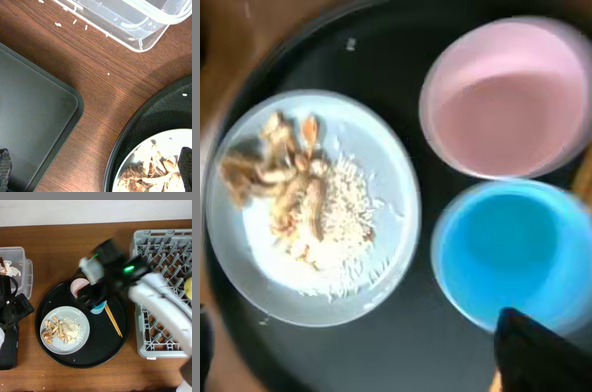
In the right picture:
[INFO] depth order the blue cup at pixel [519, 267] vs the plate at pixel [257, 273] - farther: plate
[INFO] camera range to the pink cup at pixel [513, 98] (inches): 8.5
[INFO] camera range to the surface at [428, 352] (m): 0.276
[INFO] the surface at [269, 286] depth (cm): 30.4
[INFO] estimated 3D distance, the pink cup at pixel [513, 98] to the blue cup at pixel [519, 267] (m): 0.111
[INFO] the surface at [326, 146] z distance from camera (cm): 28.9
